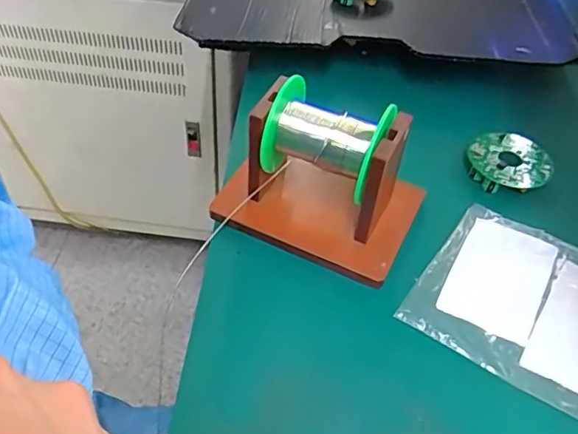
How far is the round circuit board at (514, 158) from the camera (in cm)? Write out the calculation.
Endpoints: (466, 163), (553, 164)
Real size: about 7.1 cm
Size in the image = sqrt((553 - 466)^2 + (164 - 163)^2) = 87 px
Focal length: about 550 px
Depth = focal length * real size / size in the image = 550 * 7.1 / 87 = 44.9 cm
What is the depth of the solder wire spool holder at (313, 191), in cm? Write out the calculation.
Endpoints: (247, 126), (423, 200)
Real size: about 13.5 cm
Size in the image = sqrt((423 - 247)^2 + (200 - 126)^2) = 191 px
Depth = focal length * real size / size in the image = 550 * 13.5 / 191 = 38.9 cm
